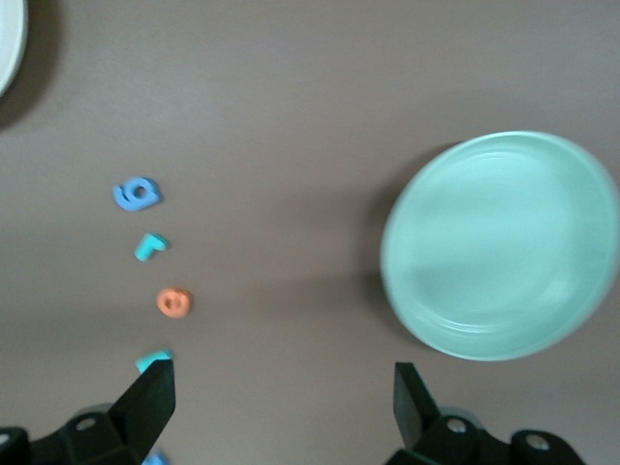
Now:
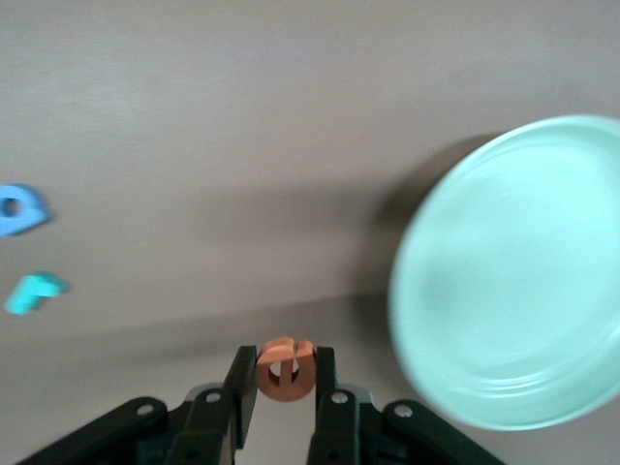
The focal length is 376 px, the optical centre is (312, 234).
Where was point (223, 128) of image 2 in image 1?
[271, 140]
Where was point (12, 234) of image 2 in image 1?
[140, 209]
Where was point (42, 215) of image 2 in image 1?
[158, 197]
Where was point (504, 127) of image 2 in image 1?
[469, 137]
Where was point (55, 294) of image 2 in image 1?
[164, 248]
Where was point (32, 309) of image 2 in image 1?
[149, 258]
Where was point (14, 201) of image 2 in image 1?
[142, 189]
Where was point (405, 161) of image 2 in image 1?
[395, 161]
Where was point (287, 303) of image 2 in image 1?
[312, 259]
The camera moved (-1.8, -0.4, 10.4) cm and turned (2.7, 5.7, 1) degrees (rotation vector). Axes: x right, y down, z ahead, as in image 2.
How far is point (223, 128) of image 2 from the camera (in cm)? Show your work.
Same point in image 1: (271, 140)
Lens distortion: small
With the camera's turn undone = (271, 140) rotated by (-2.7, -5.7, -1) degrees = (232, 158)
Disparity in y = 158 - 128 = 30 px
Pixels from centre = 158 - 234 = -76 px
Depth = (focal length * move down - pixels from centre * move ahead) / disparity = (376 * (-0.4) - (-76) * 10.4) / 30 = (-150.4 - (-790.4)) / 30 = 640 / 30 = 21.3 cm
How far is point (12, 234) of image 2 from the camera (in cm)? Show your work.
Same point in image 1: (140, 209)
Lens distortion: small
With the camera's turn undone = (140, 209) rotated by (-2.7, -5.7, -1) degrees = (93, 229)
Disparity in x = 93 - 12 = 81 px
Pixels from centre = 93 - 312 = -219 px
Depth = (focal length * move right - pixels from centre * move ahead) / disparity = (376 * (-1.8) - (-219) * 10.4) / 81 = (-676.8 - (-2277.6)) / 81 = 1600.8 / 81 = 19.8 cm
